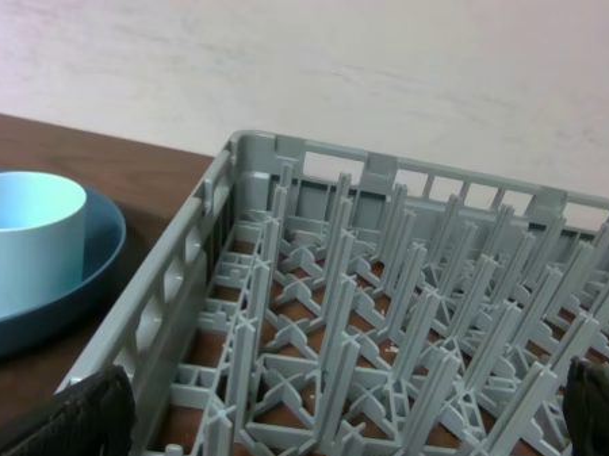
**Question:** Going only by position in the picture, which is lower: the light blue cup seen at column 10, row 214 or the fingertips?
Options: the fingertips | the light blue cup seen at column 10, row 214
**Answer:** the fingertips

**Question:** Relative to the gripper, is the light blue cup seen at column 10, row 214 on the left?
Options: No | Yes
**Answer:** Yes

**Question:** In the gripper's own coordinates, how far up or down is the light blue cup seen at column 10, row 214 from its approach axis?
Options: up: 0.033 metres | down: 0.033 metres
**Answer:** down: 0.033 metres

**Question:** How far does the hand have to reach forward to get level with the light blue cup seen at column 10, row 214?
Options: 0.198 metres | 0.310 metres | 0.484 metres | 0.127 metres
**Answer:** 0.198 metres

